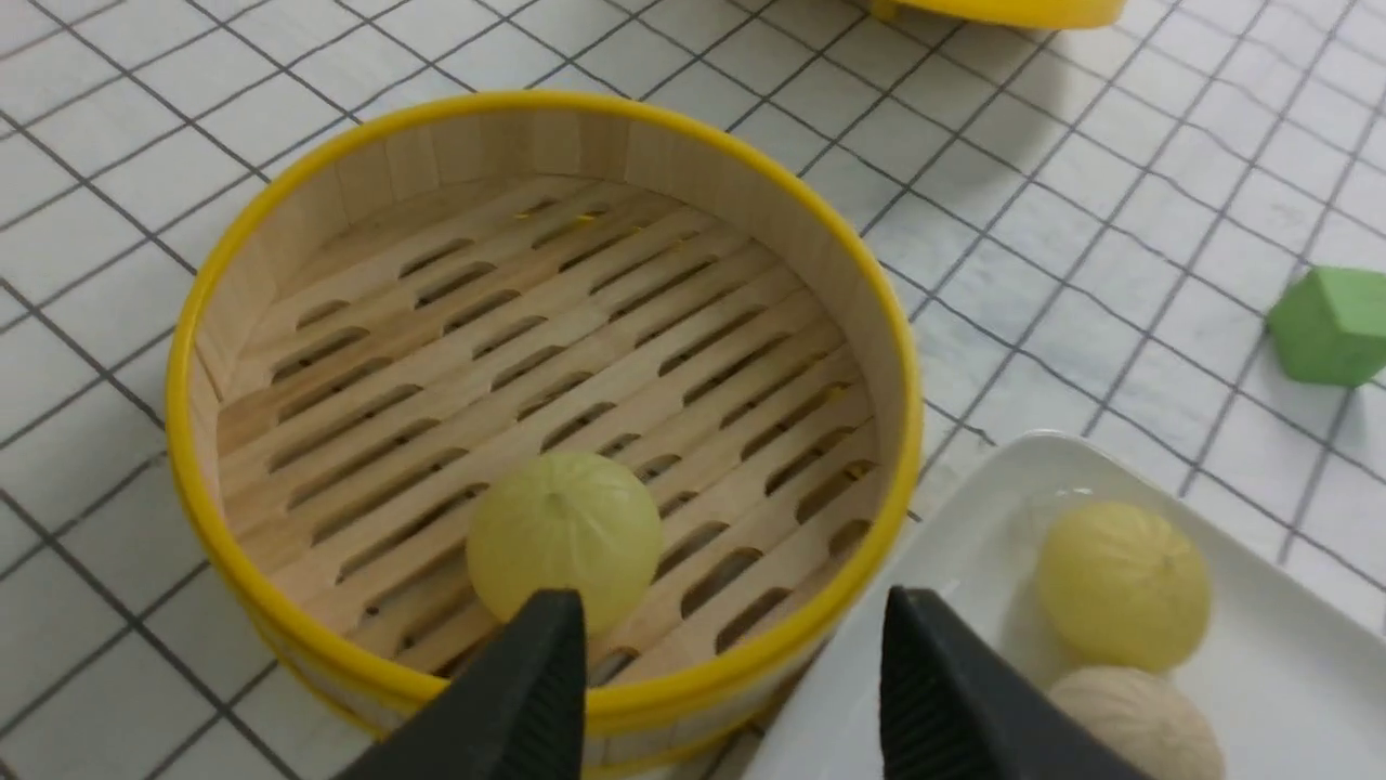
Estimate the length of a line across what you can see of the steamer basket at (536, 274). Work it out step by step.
Actual size: about 21.0 cm
Opposite edges: (172, 349), (907, 498)
Size in pixels = sqrt((907 - 172)^2 + (498 - 349)^2) = 750 px
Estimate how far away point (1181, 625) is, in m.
0.295
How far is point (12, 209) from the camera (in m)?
0.372
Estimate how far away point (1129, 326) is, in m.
0.419
